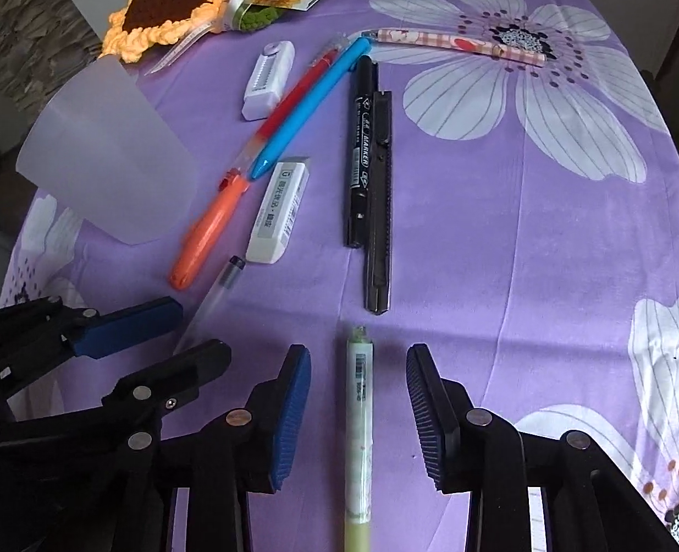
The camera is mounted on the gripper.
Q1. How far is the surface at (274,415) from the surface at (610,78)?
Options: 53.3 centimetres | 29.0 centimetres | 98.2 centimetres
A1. 29.0 centimetres

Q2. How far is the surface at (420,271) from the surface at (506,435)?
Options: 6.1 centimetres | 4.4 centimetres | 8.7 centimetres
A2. 8.7 centimetres

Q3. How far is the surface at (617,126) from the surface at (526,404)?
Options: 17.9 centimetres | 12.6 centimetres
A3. 17.9 centimetres

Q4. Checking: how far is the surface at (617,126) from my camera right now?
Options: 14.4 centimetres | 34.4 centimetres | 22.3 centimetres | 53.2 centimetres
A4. 14.4 centimetres

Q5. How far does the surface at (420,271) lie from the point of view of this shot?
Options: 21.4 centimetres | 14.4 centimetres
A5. 14.4 centimetres

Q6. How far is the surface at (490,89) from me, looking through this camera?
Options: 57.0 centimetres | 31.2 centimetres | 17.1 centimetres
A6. 17.1 centimetres

